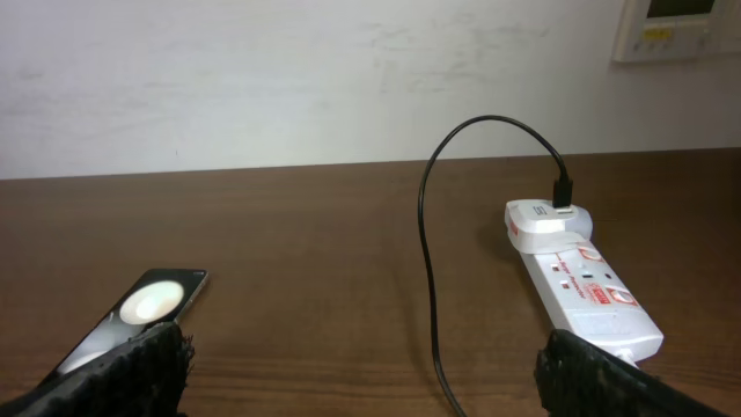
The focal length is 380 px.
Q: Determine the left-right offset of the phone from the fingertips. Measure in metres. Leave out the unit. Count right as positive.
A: -0.204
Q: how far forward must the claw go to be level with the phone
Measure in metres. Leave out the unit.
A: 0.214
